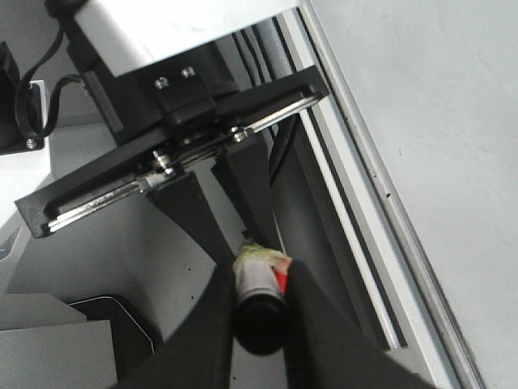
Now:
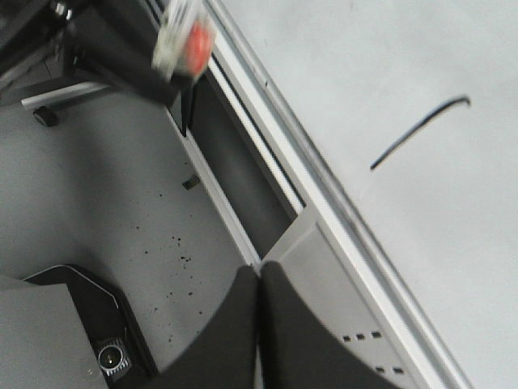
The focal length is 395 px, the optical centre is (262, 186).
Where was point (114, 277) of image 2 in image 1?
[156, 317]
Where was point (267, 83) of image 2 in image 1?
[389, 196]
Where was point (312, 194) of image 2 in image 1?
[421, 339]
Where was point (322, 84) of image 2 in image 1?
[478, 232]
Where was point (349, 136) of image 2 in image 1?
[505, 308]
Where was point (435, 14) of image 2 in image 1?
out of view
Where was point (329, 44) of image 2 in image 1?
[505, 194]
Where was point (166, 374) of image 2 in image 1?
on the gripper
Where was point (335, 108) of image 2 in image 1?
[492, 266]
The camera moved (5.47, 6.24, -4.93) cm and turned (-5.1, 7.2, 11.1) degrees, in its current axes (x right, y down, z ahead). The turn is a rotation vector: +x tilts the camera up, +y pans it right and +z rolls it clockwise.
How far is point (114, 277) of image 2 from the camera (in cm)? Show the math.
Same point in image 1: (156, 317)
Lens distortion: small
Corrected for the turn = (156, 317) rotated by (5.1, -7.2, -11.1) degrees = (129, 306)
Parallax in y = 306 - 277 = 29 px
Pixels from centre = 306 - 186 = 120 px
Depth = (focal length * move down - pixels from centre * move ahead) / parallax = (395 * 6.24 - 120 * (-4.93)) / 29 = (2464.8 - (-591.6)) / 29 = 3056.4 / 29 = 105.4 cm
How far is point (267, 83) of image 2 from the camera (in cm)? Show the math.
Same point in image 1: (389, 196)
Lens distortion: small
Corrected for the turn = (389, 196) rotated by (5.1, -7.2, -11.1) degrees = (333, 142)
Parallax in x = 333 - 267 = 66 px
Pixels from centre = 333 - 262 = 71 px
Depth = (focal length * move right - pixels from centre * move ahead) / parallax = (395 * 5.47 - 71 * (-4.93)) / 66 = (2160.65 - (-350.03)) / 66 = 2510.68 / 66 = 38.0 cm
